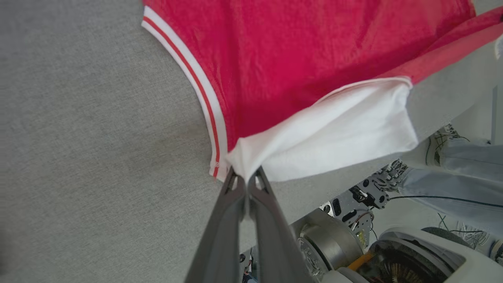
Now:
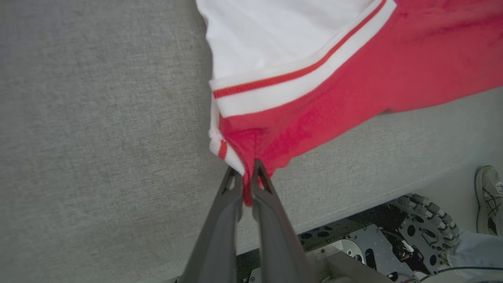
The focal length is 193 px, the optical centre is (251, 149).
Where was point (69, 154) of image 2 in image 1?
[160, 242]
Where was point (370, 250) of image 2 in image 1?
[336, 199]
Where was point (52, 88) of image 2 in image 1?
[140, 217]
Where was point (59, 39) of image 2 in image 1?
[132, 191]
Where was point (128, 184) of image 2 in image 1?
[193, 244]
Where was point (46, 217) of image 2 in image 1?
[158, 270]
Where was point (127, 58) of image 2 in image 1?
[174, 188]
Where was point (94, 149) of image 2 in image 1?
[172, 236]
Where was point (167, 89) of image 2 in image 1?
[200, 195]
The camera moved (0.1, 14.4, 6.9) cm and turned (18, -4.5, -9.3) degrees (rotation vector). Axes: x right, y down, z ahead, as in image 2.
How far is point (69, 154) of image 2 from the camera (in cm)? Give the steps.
Match in image 1: (160, 242)
Lens distortion: too large to triangulate
Depth by eye: about 10.8 cm
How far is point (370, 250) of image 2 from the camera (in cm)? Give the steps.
Match in image 1: (336, 199)
Lens distortion: small
With the camera's turn undone = (336, 199) rotated by (-18, 4.5, 9.3) degrees = (354, 294)
Parallax in y = 294 - 250 = 44 px
Pixels from centre = 294 - 149 = 145 px
Depth = (focal length * move down - pixels from centre * move ahead) / parallax = (193 * 14.4 - 145 * 6.9) / 44 = (2779.2 - 1000.5) / 44 = 1778.7 / 44 = 40.4 cm
